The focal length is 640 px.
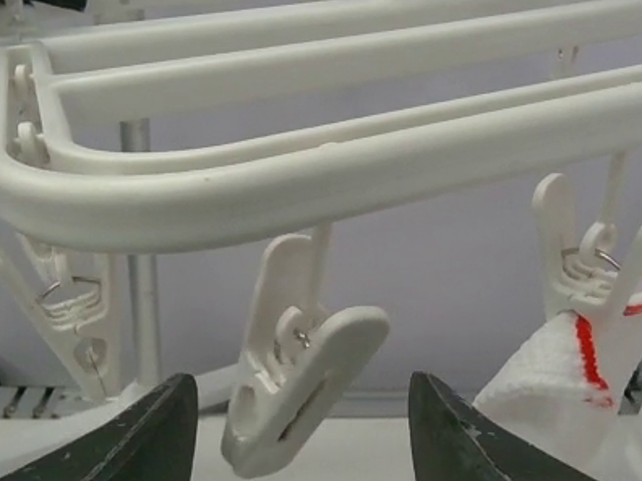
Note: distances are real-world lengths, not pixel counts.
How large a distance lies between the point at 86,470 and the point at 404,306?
24.28 inches

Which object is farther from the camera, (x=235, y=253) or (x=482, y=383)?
(x=482, y=383)

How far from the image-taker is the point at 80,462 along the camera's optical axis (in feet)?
0.29

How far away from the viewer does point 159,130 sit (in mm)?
597

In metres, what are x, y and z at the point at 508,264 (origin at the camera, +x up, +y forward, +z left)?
(-0.026, 0.670, -0.197)

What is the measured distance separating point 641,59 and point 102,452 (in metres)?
0.61

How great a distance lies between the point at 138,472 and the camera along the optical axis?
0.09 meters

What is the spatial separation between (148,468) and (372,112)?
0.53 m

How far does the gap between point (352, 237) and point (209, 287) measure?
0.524 ft

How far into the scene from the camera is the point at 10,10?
0.843 feet

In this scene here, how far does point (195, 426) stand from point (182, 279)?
0.54 metres

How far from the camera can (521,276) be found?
67.6 cm

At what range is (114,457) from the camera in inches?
3.53

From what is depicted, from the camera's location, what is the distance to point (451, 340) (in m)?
0.71

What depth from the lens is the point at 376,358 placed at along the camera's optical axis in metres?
0.71

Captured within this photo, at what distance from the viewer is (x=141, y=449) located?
9.5 cm

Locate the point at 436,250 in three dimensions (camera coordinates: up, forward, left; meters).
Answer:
(-0.011, 0.659, -0.120)

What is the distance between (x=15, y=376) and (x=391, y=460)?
441 millimetres

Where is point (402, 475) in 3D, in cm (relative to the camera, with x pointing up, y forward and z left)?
(-21.2, 55.5, -7.4)
